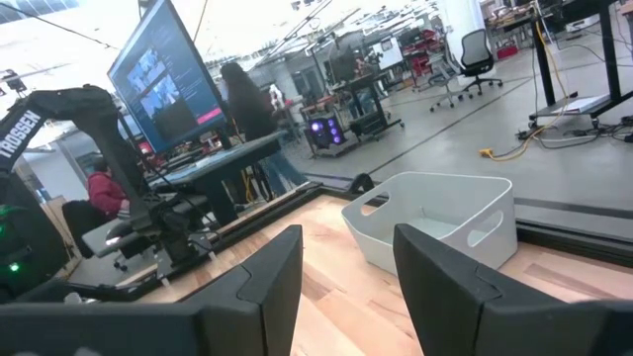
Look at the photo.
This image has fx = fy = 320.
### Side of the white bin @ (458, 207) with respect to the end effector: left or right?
Right.

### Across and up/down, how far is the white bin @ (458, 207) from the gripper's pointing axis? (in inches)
Right by 7in; down by 5in.

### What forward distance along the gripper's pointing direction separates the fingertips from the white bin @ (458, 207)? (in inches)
12in.

